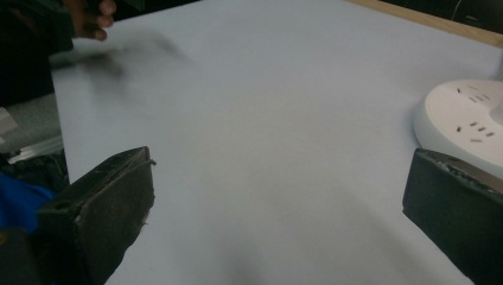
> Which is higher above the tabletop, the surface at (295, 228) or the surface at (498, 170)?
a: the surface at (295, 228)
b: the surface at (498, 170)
b
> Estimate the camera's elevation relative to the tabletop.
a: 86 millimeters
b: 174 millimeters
b
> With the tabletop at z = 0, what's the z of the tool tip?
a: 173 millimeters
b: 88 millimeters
b
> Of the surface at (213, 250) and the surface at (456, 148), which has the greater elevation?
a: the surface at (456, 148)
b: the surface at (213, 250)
a
